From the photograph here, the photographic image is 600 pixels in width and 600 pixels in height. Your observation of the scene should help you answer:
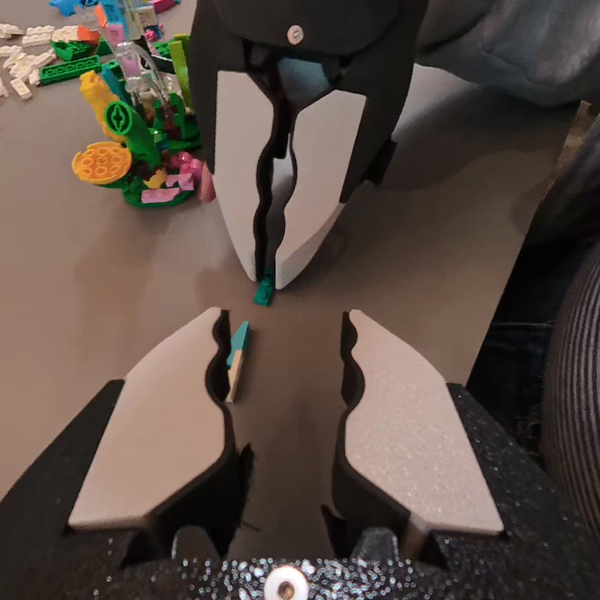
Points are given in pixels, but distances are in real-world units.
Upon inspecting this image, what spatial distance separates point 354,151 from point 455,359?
0.351 ft

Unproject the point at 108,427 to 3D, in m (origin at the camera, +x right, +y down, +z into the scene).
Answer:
(-0.042, 0.028, 0.074)

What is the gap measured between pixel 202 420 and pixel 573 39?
27.9 cm

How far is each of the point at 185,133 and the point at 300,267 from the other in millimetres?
125

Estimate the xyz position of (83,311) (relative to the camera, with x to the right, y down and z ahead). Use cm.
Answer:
(-11.9, 0.7, 19.3)

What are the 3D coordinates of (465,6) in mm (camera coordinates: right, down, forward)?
(85, -150, 212)

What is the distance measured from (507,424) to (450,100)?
0.761ft

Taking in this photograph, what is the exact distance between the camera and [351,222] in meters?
0.226

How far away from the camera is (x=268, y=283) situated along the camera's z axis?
0.196 m

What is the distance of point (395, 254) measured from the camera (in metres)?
0.213

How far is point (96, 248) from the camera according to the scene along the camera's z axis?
21.6cm

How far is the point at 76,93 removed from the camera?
0.978ft

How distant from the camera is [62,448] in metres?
0.068

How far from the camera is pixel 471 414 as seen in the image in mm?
83

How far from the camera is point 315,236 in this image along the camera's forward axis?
0.176 metres

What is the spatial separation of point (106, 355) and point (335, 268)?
0.428ft

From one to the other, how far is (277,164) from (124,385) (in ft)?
0.663

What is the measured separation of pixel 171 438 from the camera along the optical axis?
0.237 ft
